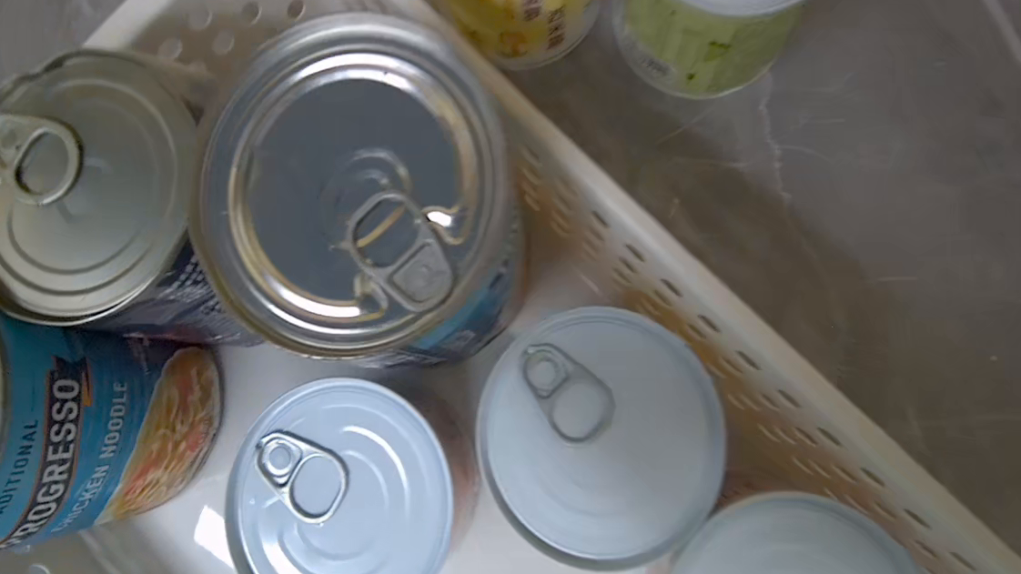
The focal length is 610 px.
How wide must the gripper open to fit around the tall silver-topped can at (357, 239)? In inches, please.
3.2 inches
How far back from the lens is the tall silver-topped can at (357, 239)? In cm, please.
15.5 centimetres
